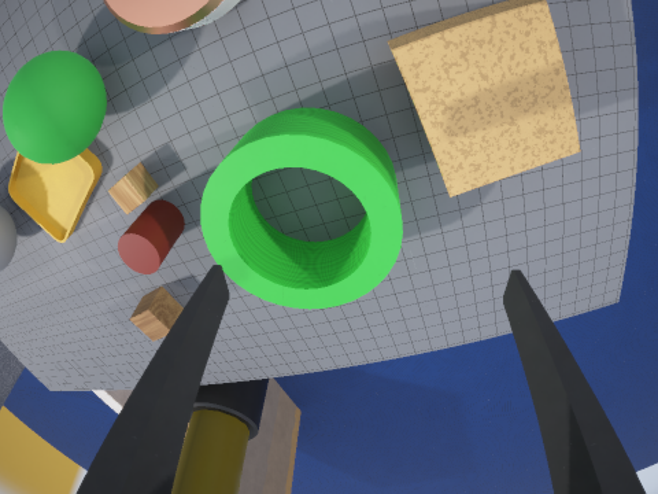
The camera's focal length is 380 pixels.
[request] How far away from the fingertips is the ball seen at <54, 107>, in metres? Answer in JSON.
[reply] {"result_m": 0.180}
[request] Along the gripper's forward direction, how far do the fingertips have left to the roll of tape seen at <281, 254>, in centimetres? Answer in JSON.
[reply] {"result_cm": 8.9}
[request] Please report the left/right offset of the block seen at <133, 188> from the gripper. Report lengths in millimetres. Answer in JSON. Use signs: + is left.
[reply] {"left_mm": 148}
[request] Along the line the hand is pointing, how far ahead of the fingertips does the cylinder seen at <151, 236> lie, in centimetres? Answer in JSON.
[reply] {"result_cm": 7.2}
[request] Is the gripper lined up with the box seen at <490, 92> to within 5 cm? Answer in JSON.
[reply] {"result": false}
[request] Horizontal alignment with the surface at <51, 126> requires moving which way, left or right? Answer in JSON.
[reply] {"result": "left"}
